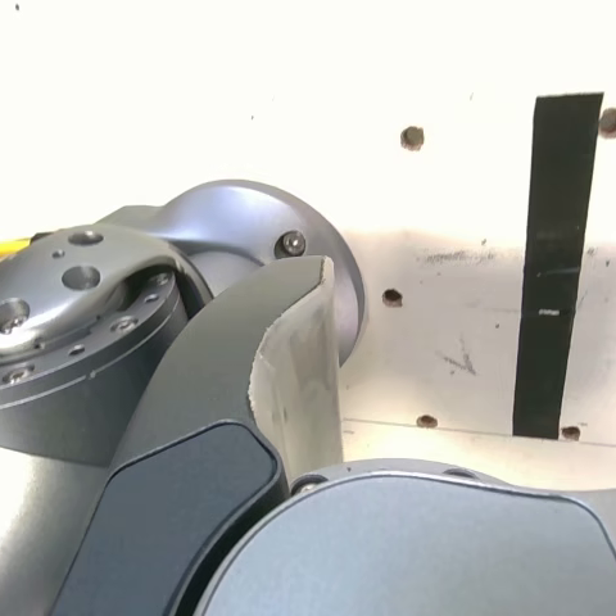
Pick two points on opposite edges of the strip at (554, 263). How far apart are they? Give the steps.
True size ~ 2.0 cm
Edge pixels: (525, 260), (580, 267)
Apparent size = sqrt((580 - 525)**2 + (267 - 260)**2) = 55 px
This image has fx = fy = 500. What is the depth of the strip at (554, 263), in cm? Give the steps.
Distance = focal length * true size / apparent size = 500 * 2.0 / 55 = 18.2 cm
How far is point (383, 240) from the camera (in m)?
0.205
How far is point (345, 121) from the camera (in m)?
0.185
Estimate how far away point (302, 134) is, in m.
0.191
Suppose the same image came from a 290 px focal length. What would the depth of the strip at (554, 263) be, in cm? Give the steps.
Distance = focal length * true size / apparent size = 290 * 2.0 / 55 = 10.5 cm
